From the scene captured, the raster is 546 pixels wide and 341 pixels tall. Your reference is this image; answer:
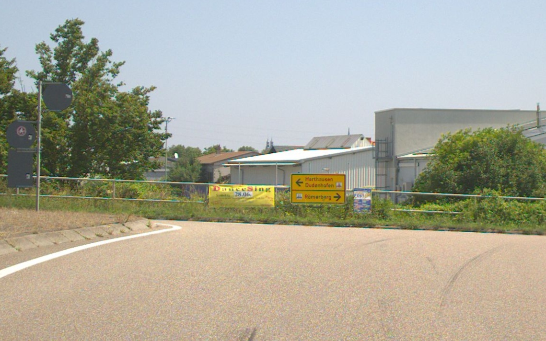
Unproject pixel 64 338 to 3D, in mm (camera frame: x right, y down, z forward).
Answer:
(-1448, 1160, 11504)

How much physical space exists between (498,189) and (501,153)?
36.4 ft

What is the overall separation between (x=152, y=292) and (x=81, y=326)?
2370mm

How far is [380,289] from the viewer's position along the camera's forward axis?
15751 mm

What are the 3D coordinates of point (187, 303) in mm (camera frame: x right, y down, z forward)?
(-715, 1111, 13848)

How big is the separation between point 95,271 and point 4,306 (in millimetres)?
3522

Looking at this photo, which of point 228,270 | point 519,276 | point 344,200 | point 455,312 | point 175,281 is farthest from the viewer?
point 344,200

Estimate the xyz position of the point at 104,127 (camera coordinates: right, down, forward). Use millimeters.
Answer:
(-5605, -1413, 54792)

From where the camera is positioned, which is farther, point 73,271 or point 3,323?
point 73,271

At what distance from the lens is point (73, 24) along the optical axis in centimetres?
5604

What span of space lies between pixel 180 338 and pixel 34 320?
53.6 inches

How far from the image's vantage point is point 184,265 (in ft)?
59.1

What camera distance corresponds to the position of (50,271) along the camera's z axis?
16.5 m

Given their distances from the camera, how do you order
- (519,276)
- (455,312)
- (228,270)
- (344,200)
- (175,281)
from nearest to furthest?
(455,312), (175,281), (228,270), (519,276), (344,200)

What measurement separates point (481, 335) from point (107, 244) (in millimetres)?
9670

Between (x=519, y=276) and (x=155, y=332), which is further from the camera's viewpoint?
(x=519, y=276)

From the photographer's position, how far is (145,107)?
183 feet

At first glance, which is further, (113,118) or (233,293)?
(113,118)

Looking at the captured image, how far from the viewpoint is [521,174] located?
65.9 metres

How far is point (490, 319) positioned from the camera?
535 inches

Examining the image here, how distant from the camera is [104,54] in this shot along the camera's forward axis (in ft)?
185

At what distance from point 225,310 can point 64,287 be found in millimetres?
2076

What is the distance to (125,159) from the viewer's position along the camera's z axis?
56.9 meters
